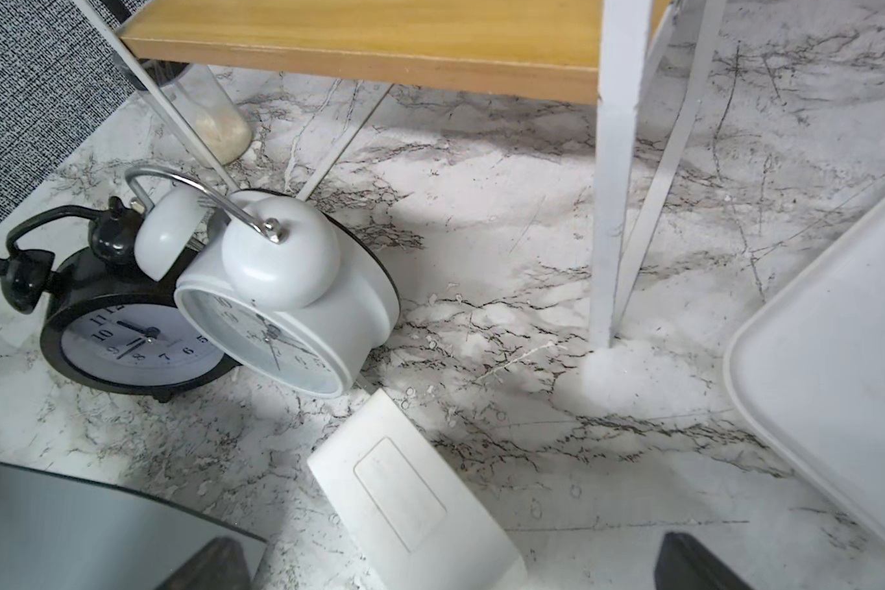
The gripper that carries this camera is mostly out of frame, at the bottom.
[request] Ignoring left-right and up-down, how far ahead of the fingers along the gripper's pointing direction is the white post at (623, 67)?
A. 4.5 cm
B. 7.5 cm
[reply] B.
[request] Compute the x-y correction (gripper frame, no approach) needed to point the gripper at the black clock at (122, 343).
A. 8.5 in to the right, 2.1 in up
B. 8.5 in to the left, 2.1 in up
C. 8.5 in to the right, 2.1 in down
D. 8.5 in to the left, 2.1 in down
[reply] D.
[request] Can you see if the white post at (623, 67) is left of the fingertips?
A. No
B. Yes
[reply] A.
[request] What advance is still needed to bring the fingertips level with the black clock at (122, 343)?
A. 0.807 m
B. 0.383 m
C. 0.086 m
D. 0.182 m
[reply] D.
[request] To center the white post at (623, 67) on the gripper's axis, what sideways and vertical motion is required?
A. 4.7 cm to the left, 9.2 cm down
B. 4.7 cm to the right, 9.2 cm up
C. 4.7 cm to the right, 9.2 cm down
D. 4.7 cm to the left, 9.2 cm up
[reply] B.
